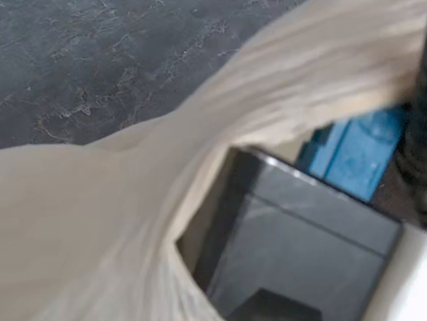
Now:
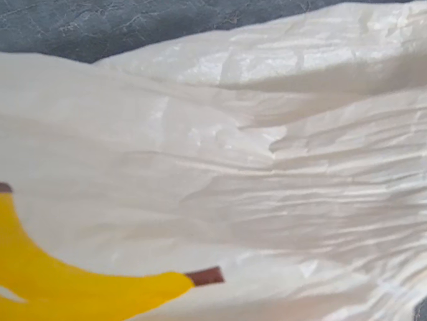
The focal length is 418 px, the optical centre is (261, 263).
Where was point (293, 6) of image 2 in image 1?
[281, 9]
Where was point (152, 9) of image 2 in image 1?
[140, 27]
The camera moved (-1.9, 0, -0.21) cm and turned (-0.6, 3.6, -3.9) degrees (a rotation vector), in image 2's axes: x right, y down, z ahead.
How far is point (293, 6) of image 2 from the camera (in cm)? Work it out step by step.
Match in image 1: (281, 9)
Lens distortion: small, but non-square pixels can throw off triangulation
Estimated depth ≈ 36.2 cm
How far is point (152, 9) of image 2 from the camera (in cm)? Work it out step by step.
Match in image 1: (140, 27)
Lens distortion: small, but non-square pixels can throw off triangulation
Estimated depth ≈ 32.3 cm
